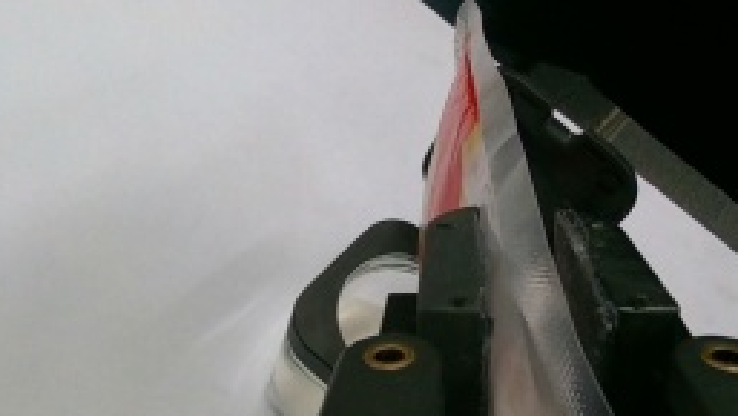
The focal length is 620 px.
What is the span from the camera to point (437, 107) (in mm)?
420

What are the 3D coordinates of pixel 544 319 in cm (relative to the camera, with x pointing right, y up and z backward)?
(2.5, -1.6, -8.5)

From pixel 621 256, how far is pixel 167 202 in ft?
0.92

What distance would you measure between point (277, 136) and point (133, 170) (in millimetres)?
79

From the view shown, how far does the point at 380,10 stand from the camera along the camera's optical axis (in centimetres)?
46.1

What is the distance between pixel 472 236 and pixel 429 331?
2.3cm

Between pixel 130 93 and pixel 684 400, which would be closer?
pixel 684 400

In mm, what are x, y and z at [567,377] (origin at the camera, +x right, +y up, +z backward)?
(26, -22, -77)

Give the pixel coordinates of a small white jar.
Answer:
(337, 339)

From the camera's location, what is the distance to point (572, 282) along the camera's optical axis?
0.09 metres

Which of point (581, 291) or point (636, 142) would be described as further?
point (636, 142)

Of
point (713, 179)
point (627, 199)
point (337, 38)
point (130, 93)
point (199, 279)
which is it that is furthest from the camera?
point (713, 179)

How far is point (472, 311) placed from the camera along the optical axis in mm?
79

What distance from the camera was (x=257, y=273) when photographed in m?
0.32

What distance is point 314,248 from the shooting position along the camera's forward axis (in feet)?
1.11

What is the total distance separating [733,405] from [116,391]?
0.27 m

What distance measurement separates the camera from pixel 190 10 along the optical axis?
1.349 feet

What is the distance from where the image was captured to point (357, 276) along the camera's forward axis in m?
0.25
